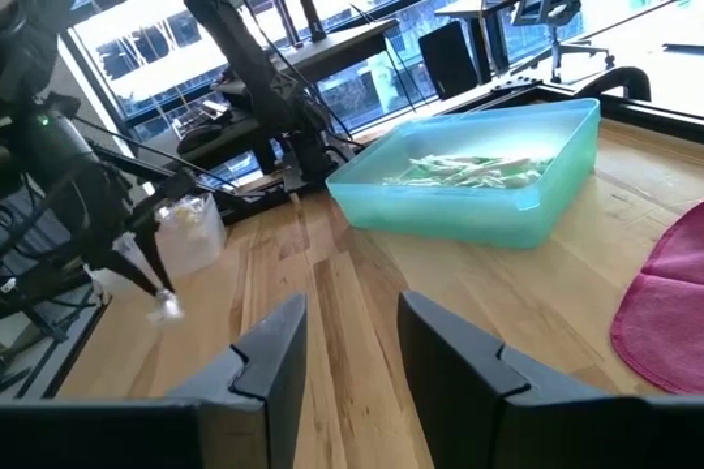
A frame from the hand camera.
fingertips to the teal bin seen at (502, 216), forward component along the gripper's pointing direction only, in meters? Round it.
About 0.26 m.
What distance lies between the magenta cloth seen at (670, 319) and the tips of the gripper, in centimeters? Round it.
27 cm from the fingertips.
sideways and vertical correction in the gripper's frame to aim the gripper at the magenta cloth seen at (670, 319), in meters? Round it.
It's 0.21 m right and 0.09 m down.
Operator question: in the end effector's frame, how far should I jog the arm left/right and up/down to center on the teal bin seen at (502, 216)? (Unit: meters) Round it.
Move 0.15 m right and 0.06 m down.
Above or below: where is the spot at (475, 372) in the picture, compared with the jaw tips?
In the picture, the spot at (475, 372) is below the jaw tips.
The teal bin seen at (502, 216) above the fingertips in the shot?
Yes.
